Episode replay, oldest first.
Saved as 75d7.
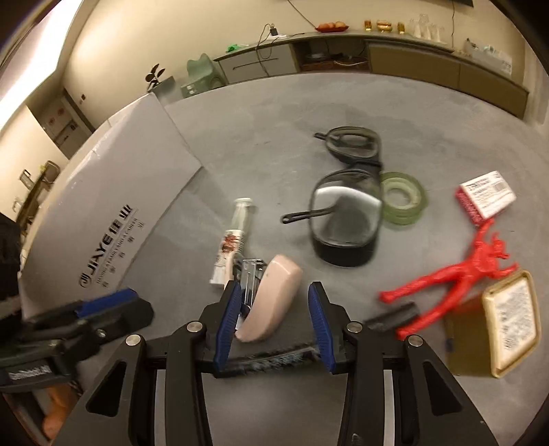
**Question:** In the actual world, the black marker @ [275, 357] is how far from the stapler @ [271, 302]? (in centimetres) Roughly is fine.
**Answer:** 3 cm

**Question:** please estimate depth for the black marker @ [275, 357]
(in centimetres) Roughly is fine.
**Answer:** 11 cm

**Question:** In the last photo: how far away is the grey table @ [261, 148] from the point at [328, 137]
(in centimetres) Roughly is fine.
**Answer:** 9 cm

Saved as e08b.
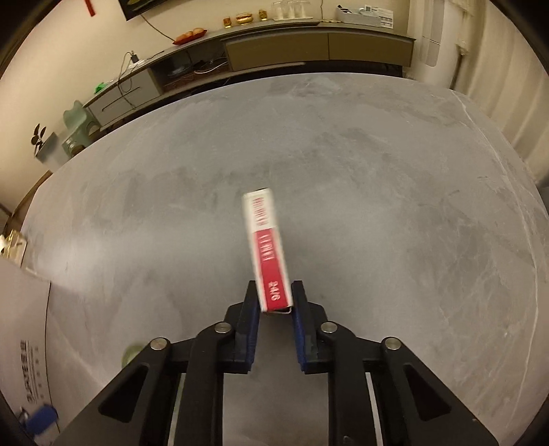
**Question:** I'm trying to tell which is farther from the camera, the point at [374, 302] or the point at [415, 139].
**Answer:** The point at [415, 139]

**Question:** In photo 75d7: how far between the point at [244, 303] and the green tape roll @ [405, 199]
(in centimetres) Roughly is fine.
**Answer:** 15 cm

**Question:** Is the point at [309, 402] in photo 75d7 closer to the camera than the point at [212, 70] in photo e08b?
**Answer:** Yes

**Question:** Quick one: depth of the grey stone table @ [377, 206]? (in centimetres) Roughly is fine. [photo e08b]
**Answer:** 16 cm

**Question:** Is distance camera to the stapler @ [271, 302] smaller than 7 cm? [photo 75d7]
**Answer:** No

